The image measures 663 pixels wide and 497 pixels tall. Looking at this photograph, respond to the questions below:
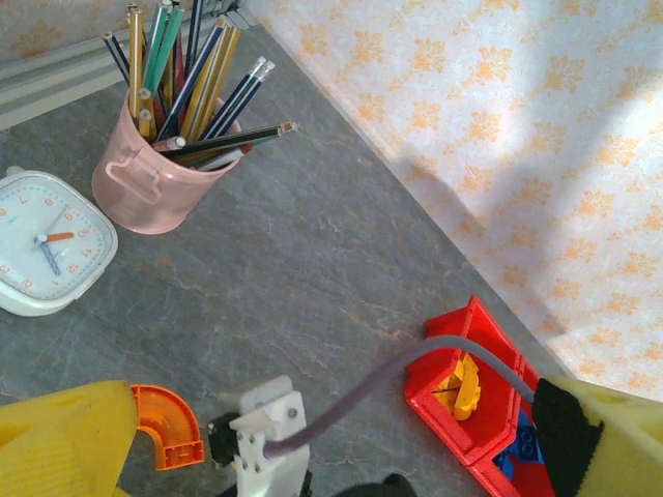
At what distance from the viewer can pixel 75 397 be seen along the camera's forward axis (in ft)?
0.276

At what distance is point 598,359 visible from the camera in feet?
2.758

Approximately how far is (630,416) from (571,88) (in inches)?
25.06

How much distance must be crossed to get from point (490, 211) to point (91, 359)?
2.139ft

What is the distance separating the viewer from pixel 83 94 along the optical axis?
402mm

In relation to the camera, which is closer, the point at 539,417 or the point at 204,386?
the point at 539,417

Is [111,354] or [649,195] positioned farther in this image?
[649,195]

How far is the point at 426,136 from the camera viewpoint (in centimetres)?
69.1

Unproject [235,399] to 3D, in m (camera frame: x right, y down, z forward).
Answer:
(-0.049, 0.080, 0.217)

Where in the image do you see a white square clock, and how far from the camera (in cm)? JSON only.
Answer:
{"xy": [47, 243], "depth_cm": 29.6}

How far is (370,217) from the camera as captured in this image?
0.626 metres

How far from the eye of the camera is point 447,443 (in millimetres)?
491

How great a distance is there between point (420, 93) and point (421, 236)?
234mm

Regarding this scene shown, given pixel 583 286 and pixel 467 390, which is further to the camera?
pixel 583 286

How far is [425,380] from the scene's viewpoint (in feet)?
1.603

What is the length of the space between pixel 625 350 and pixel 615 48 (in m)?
0.581

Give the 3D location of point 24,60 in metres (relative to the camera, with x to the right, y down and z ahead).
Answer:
(-0.292, -0.183, 0.390)

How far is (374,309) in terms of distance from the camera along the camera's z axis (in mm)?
547
